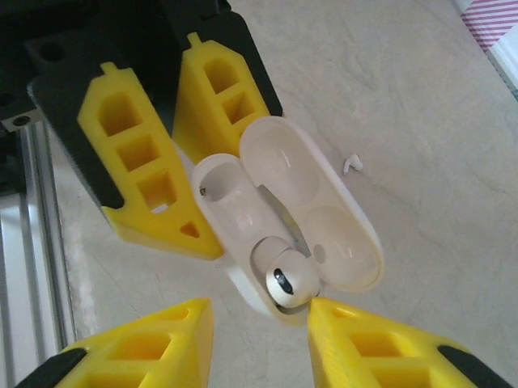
the white earbud actual length (mm) ... 22
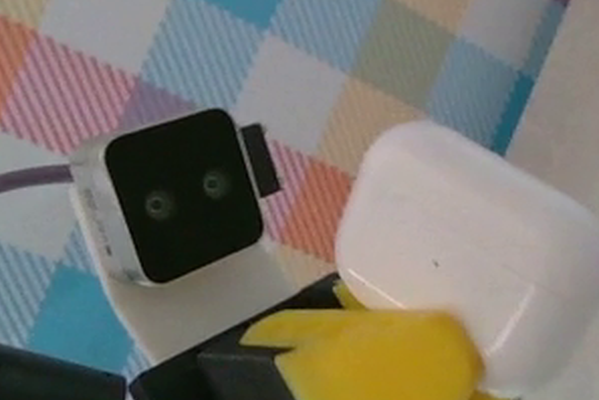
the white charging case @ x=448, y=227 actual length (mm) ... 56
